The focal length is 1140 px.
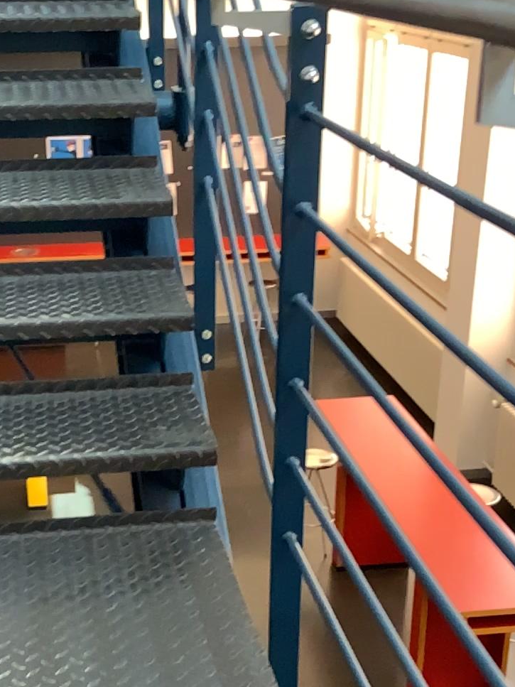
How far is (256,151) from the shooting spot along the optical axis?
2.00m

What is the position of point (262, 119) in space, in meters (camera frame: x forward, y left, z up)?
(1.98, -0.01, 0.38)

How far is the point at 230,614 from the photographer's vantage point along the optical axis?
6.08 feet

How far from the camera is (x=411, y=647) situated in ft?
4.21

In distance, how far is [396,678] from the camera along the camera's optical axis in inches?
52.4

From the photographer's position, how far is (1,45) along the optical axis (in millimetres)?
3083

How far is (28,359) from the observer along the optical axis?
2.37 m

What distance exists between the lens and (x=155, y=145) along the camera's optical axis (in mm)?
2679

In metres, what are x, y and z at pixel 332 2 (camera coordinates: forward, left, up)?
(0.91, -0.06, 0.26)

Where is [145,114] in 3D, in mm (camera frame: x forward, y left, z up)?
(2745, 267, 538)

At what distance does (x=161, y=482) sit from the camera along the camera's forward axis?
2172mm

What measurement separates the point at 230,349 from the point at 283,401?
1.21ft

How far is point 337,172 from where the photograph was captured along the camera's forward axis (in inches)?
54.0
